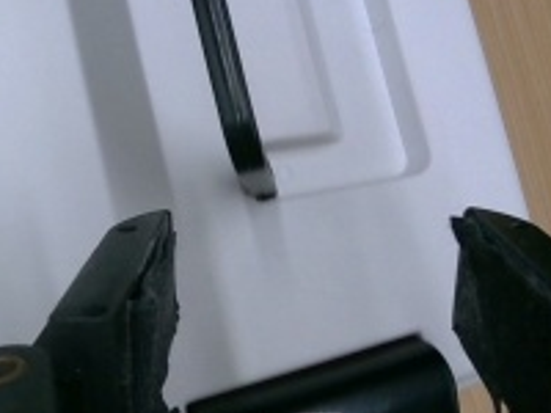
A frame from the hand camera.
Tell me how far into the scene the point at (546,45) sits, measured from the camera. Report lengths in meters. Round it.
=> 0.42 m
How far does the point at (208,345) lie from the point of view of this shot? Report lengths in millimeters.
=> 152 mm
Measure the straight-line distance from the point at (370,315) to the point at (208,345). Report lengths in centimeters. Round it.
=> 5 cm
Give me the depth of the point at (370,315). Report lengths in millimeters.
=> 168 mm
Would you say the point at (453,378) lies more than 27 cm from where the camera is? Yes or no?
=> no
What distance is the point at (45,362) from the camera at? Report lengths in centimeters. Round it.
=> 7 cm
